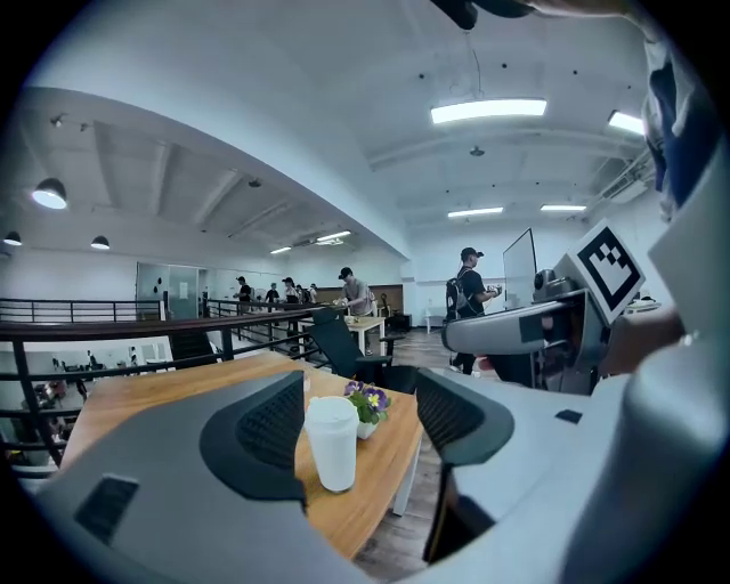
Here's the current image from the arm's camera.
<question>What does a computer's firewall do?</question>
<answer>Blocks unwanted network traffic</answer>
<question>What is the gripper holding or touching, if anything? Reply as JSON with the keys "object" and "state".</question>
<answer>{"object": "white cup", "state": "between the open fingers, not clearly gripped"}</answer>
<question>Tell me how far into the scene the point at (382,177) sits, measured from the camera.</question>
<answer>Approximately 3.09 meters.</answer>
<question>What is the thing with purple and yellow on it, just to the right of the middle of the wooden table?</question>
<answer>It is a small flowering plant in a white pot.</answer>
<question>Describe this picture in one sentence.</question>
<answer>A gripper with dark ribbed fingers is open around a white cup on a wooden table beside a small potted plant, in a large white-walled room with railings and several people in the background.</answer>
